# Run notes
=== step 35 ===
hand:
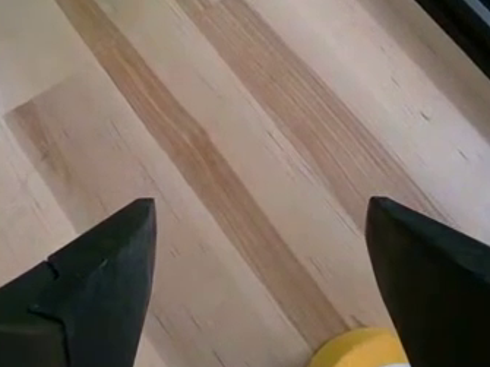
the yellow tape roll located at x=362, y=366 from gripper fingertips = 7.8cm
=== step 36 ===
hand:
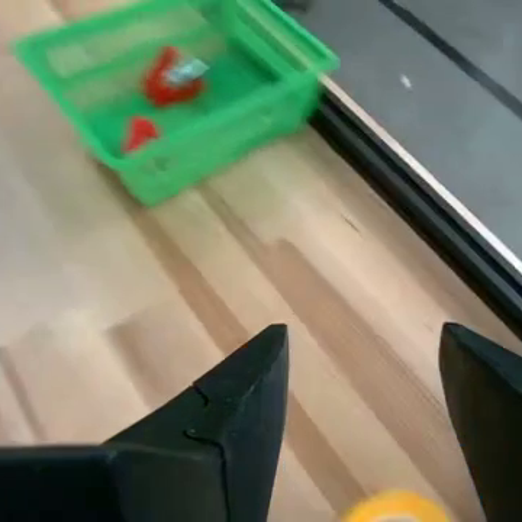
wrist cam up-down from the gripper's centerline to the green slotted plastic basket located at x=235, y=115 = Up: 4.1cm
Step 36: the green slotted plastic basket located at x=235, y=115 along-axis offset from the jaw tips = 17.3cm
